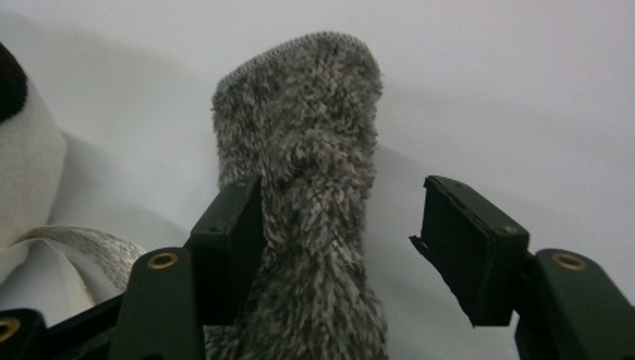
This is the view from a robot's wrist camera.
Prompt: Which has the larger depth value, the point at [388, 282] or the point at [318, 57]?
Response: the point at [388, 282]

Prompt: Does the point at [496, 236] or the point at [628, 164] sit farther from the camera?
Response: the point at [628, 164]

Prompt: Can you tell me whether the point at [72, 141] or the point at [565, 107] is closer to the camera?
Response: the point at [565, 107]

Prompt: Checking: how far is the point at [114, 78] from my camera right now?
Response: 21.1 cm

